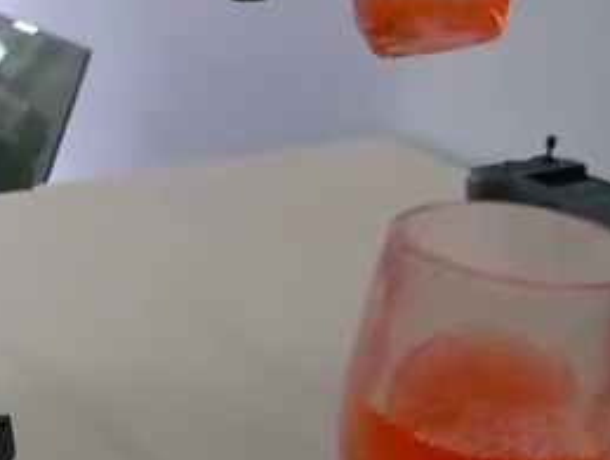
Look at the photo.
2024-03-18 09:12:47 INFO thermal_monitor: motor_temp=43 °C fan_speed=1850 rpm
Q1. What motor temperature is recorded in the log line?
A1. 43 °C

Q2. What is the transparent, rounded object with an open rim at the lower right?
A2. A drinking glass

Q3. i need the depth for the drink at column 427, row 20
No need to be exact. Answer in a sentence.
A3. The distance between the lens and the drink at column 427, row 20 is 341 mm.

Q4. Where along the depth axis is the spot at column 495, row 326, counting from the camera? No need to be exact. Answer in a sentence.
A4. The range from the camera to the spot at column 495, row 326 is 193 mm.

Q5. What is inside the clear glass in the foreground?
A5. An orange-red liquid is in the clear glass.

Q6. What's the as-the-crow-flies distance from the drink at column 427, row 20 to the spot at column 601, row 392? No need to be exact. Answer in a sentence.
A6. The vector from the drink at column 427, row 20 to the spot at column 601, row 392 has a length of 178 mm.

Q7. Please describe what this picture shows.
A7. A clear glass holding orange-red liquid appears in front of a pale, flat surface, with part of another container of similar colour above it and dark objects near the edges.

Q8. Depth of the spot at column 394, row 366 from the viewer? No need to be exact. Answer in a sentence.
A8. The spot at column 394, row 366 sits 205 mm from the camera.

